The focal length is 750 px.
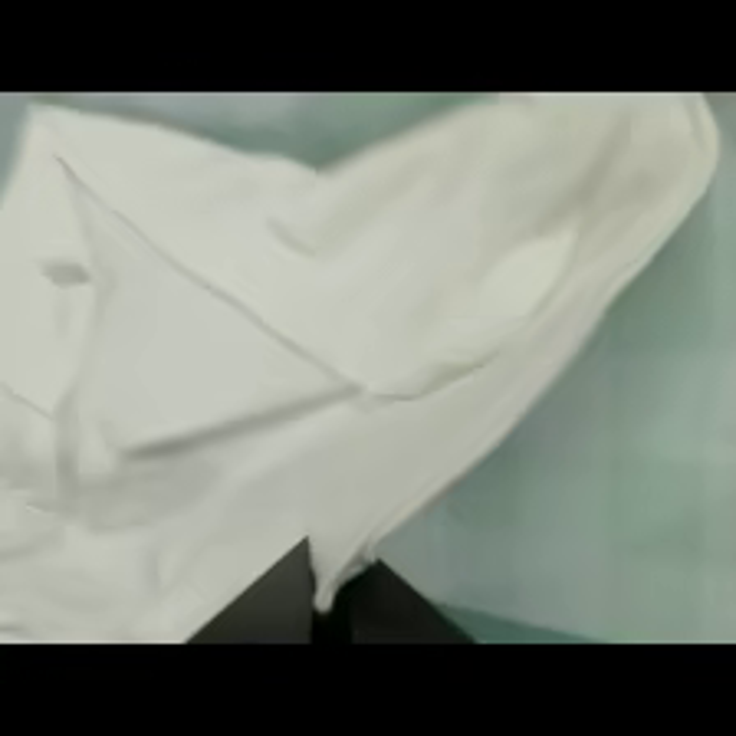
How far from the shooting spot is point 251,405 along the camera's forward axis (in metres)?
0.369

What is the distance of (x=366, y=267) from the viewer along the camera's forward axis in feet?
1.103

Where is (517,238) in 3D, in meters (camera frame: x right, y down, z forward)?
(0.081, -0.070, 0.308)

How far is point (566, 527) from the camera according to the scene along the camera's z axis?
33.8cm

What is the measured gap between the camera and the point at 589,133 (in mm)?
287

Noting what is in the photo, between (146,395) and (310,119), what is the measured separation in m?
0.164

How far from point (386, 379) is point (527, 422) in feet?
0.221

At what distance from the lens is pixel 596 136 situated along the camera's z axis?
28.6 centimetres

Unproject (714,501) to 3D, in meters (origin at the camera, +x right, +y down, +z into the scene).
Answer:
(0.157, 0.037, 0.299)

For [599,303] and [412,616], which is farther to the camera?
[599,303]

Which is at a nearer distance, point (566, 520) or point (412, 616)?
point (412, 616)

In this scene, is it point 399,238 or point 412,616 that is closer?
point 412,616

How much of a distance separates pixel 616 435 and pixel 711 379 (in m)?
0.044

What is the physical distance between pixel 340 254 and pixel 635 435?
0.149 m

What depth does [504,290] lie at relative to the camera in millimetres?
314

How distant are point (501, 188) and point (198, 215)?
15.3 cm

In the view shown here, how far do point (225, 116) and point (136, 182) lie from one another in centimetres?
5.9

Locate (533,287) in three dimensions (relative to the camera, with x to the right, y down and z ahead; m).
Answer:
(0.088, -0.050, 0.308)

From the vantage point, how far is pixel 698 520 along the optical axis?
30.5 cm

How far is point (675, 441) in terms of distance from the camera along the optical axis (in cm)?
30.3

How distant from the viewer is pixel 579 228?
29.8 cm
